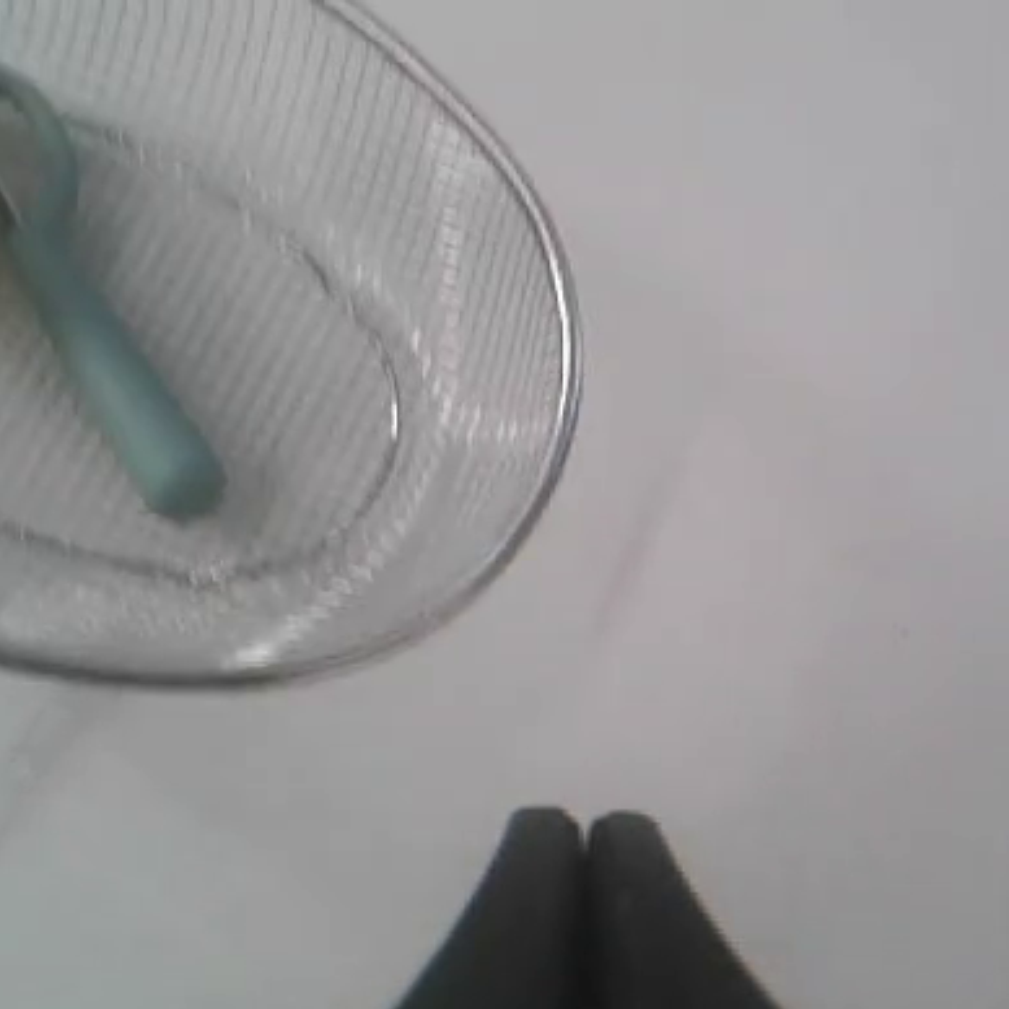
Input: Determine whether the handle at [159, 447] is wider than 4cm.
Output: nope
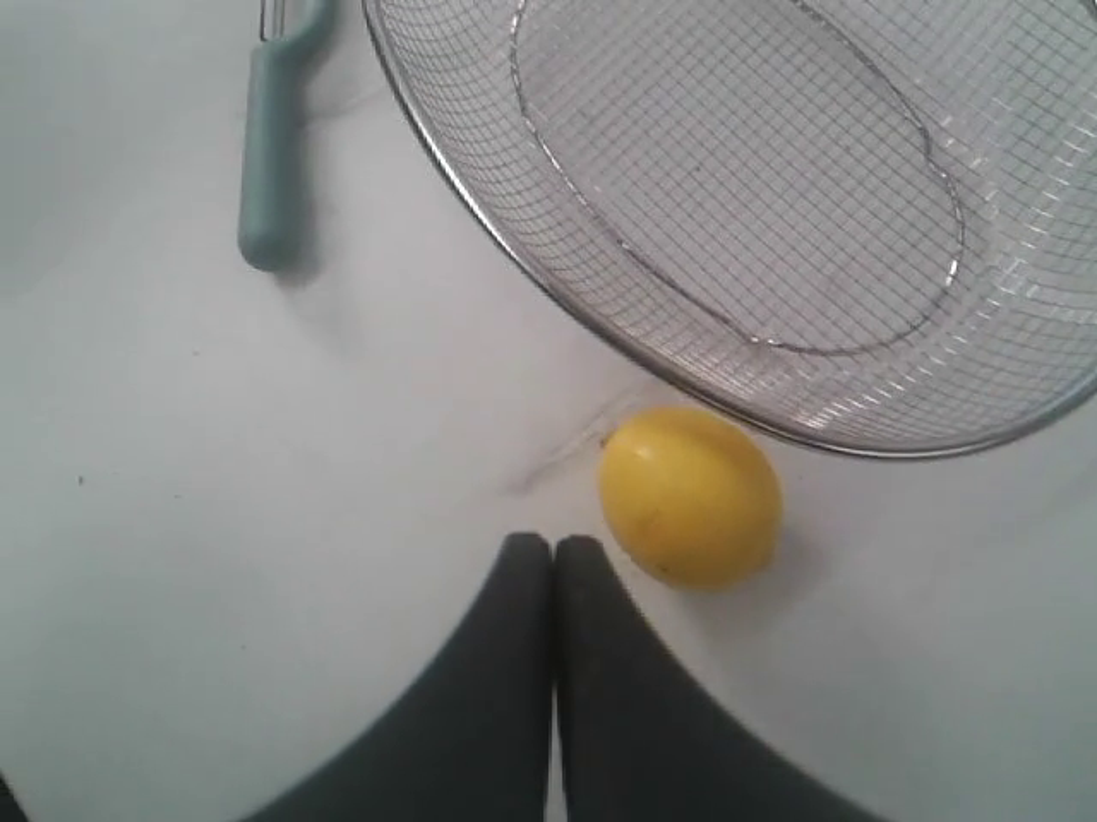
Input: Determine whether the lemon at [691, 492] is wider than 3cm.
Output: yep
